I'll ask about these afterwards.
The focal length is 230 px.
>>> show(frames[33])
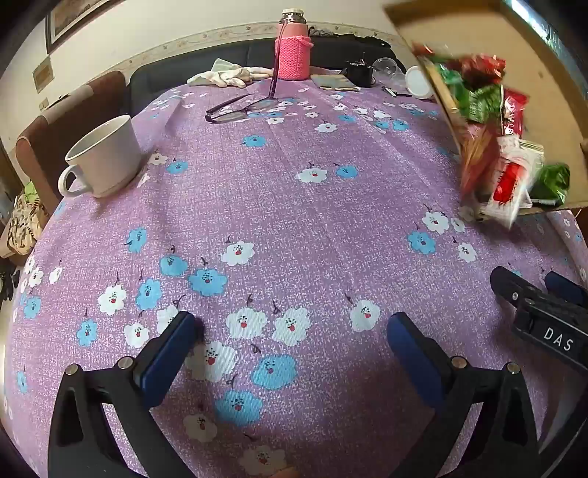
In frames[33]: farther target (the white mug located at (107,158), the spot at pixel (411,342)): white mug located at (107,158)
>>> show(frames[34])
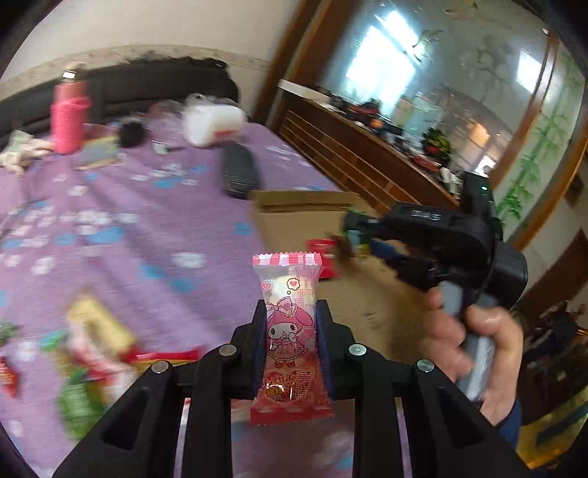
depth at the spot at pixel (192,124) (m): 0.368
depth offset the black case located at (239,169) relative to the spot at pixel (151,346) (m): 0.177
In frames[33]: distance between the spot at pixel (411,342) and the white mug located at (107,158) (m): 0.266
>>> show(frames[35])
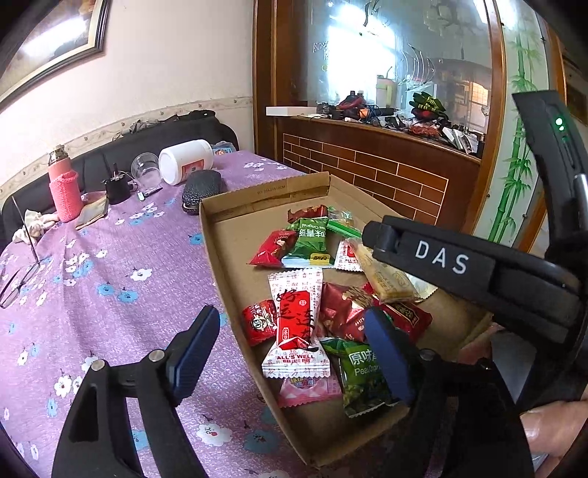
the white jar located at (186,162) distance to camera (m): 0.409
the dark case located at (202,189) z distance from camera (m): 0.321
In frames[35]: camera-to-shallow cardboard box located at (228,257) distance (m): 0.240
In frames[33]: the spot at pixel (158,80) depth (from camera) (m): 0.940
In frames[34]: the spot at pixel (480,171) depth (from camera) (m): 0.674
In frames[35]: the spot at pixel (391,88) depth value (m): 0.776
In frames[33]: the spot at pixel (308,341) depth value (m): 0.107
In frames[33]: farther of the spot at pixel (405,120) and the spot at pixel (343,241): spot at pixel (405,120)
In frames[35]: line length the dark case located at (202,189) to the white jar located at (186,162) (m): 0.149
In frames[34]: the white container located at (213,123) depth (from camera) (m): 0.359
